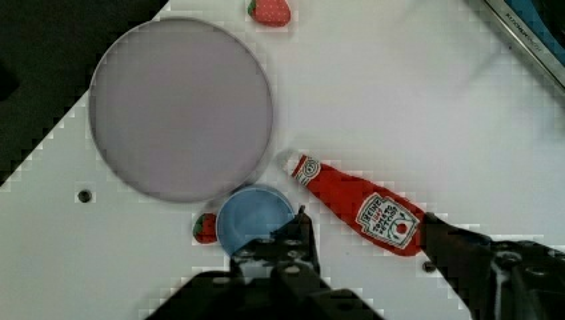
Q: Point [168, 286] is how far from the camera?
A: 564mm
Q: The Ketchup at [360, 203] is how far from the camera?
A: 517mm
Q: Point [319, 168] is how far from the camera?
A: 540mm
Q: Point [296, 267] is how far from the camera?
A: 113mm
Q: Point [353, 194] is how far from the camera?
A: 523mm
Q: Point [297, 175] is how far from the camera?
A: 557mm
